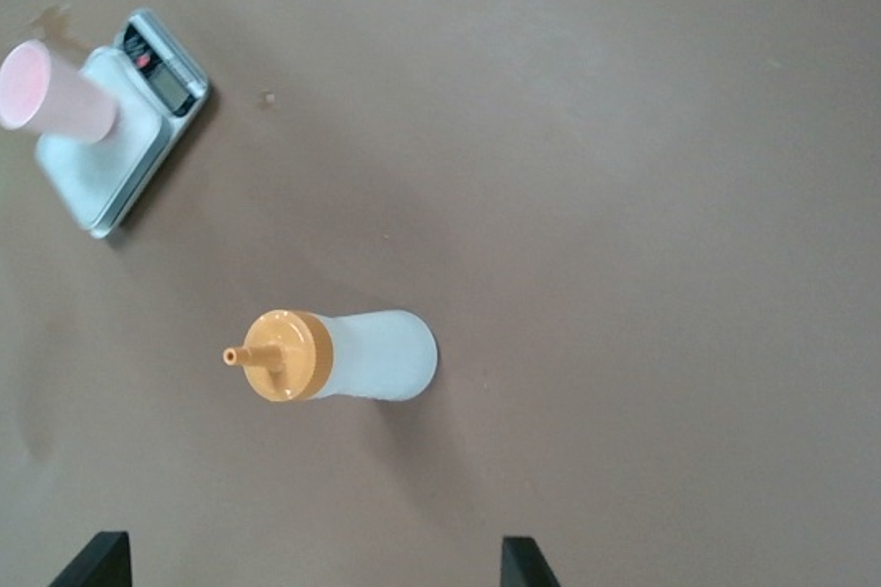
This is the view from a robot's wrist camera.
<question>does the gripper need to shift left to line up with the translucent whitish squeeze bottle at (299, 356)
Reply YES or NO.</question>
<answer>YES.</answer>
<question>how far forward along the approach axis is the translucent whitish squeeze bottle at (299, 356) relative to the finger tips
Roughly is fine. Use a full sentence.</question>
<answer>Projected onto the approach axis, the distance from the fingertips to the translucent whitish squeeze bottle at (299, 356) comes to 19 centimeters.</answer>
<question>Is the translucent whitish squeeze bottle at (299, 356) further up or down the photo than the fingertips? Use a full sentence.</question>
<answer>The translucent whitish squeeze bottle at (299, 356) is further up in the photo.</answer>
